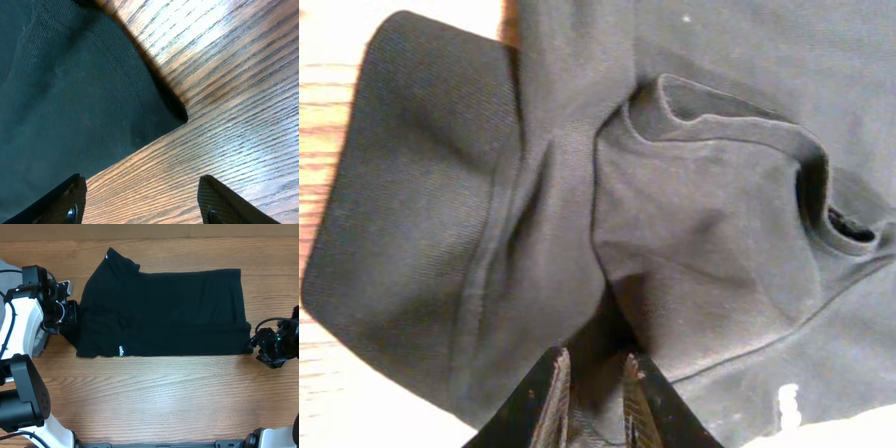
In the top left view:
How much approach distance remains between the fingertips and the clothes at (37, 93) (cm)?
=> 7.9 centimeters.
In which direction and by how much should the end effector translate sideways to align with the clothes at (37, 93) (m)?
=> 0.083 meters left.
